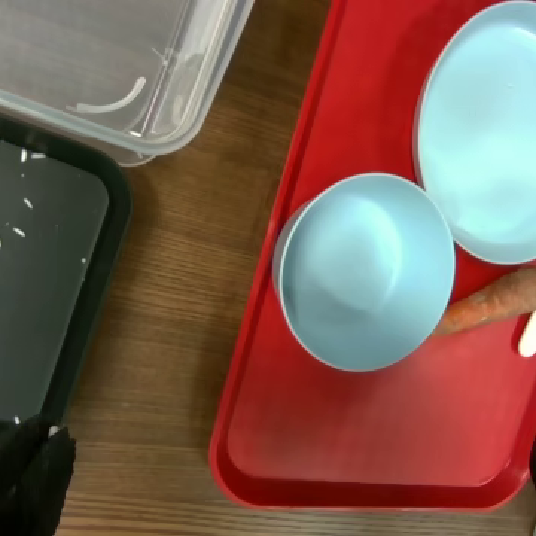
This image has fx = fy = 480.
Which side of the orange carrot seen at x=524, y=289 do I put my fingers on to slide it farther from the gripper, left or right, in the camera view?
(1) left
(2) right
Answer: (1) left
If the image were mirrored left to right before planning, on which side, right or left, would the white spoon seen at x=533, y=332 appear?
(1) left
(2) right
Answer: (1) left
